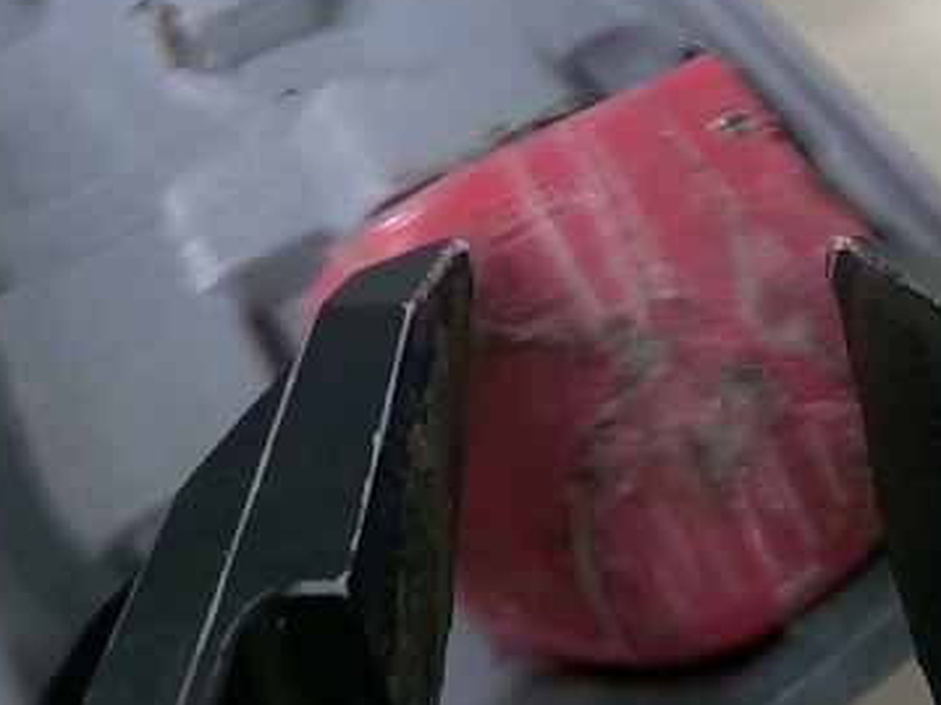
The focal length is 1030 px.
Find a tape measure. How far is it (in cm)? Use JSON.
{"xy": [633, 373], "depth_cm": 10.1}
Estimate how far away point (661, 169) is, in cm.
11.7
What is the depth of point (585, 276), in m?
0.11
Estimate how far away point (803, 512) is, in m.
0.09
